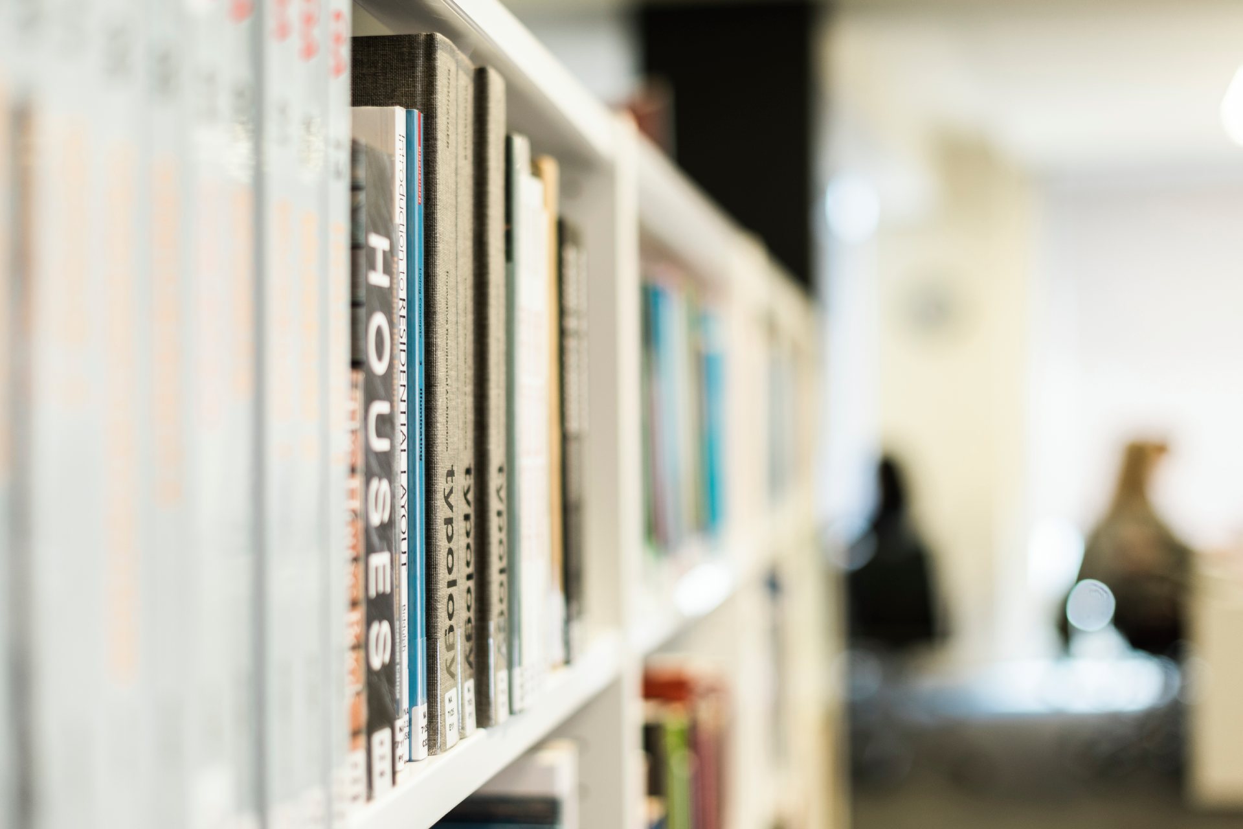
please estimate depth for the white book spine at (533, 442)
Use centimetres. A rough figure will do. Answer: Estimated at 89 centimetres.
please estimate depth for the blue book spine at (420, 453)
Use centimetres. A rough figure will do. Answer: Estimated at 75 centimetres.
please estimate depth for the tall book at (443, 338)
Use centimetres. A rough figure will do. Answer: Estimated at 76 centimetres.
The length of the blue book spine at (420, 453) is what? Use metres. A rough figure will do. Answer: Estimated 0.27 metres.
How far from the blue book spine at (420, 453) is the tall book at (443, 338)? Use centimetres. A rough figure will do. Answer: About 5 centimetres, straight-line.
